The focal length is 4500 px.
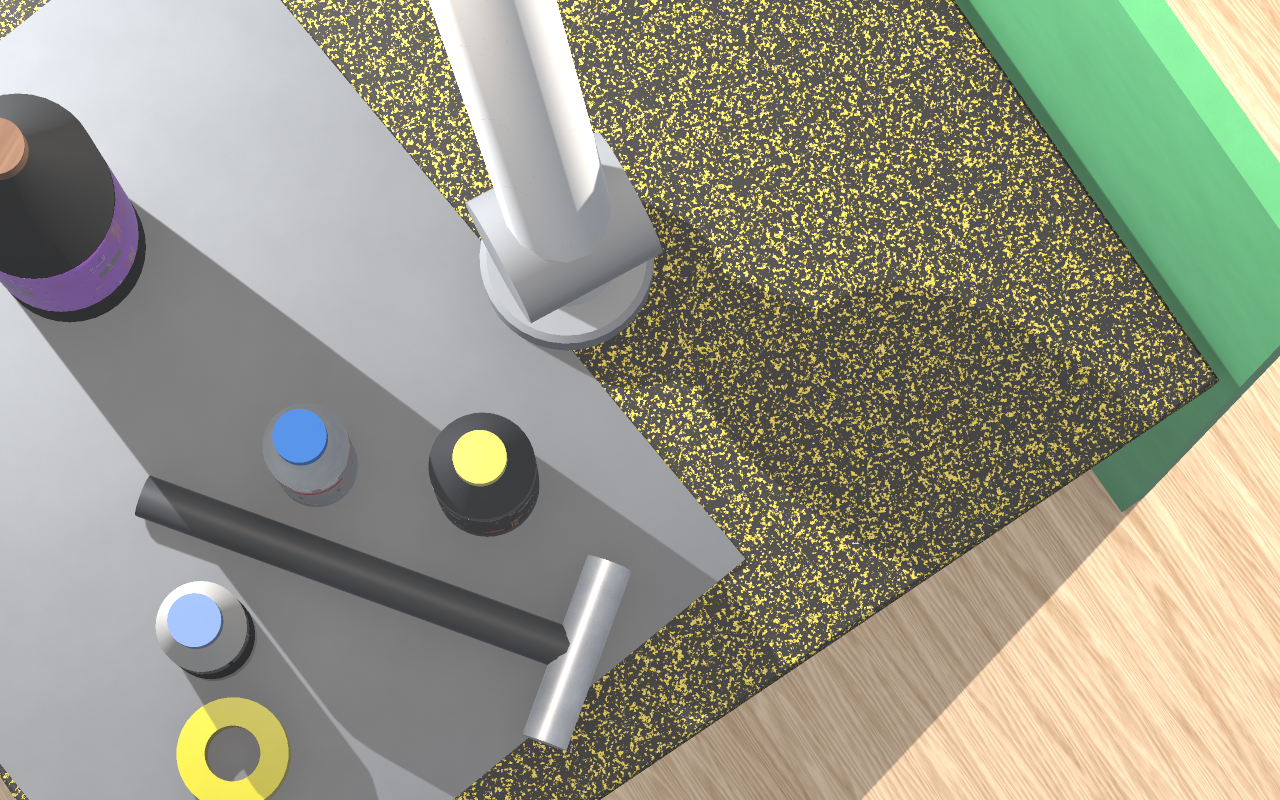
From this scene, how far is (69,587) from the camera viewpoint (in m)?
2.61

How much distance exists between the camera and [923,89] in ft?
8.70

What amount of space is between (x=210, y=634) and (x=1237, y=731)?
1029mm

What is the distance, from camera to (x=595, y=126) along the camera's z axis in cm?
264.8

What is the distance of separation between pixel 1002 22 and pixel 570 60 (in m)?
0.44

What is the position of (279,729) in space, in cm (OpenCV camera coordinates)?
(-20.7, 18.9, 257.8)

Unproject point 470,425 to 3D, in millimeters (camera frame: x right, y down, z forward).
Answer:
(-95, 14, 2516)

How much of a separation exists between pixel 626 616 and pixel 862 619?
13.7 cm

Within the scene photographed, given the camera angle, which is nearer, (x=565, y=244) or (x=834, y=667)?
(x=565, y=244)

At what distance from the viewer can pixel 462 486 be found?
8.214 feet

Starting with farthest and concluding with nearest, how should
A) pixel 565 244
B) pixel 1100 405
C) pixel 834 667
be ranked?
pixel 834 667 > pixel 1100 405 > pixel 565 244

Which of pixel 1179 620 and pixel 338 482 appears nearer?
pixel 338 482

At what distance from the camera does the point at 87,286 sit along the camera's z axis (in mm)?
2537

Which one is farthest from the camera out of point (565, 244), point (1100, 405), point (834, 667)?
point (834, 667)

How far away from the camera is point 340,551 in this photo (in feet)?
8.49

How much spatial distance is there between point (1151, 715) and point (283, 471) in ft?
3.16

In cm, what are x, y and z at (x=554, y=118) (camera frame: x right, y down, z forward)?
(-4.3, -14.2, 227.6)

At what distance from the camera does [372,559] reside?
8.499ft

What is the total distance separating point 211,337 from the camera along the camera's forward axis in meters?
2.63

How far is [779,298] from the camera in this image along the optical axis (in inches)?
103.69

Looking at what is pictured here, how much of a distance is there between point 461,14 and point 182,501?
1.821ft

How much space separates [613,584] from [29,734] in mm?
349
